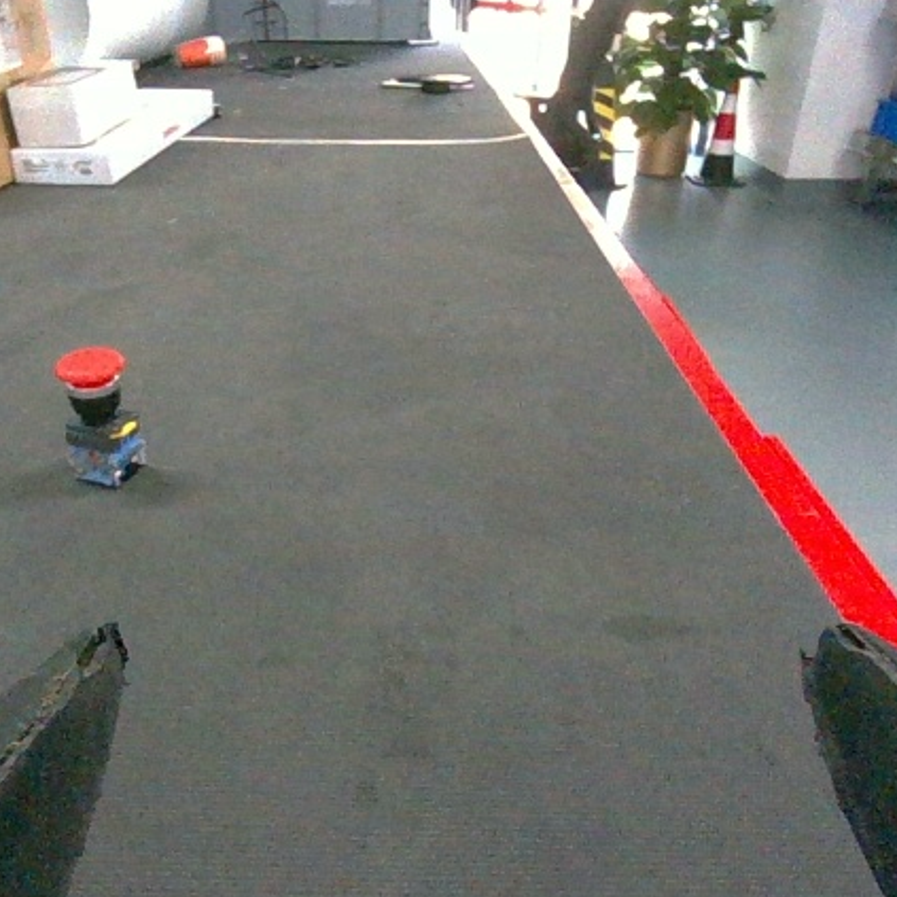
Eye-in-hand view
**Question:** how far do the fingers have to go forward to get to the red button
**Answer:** about 36.9 centimetres

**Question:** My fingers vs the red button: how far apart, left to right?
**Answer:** 18.0 centimetres to the left

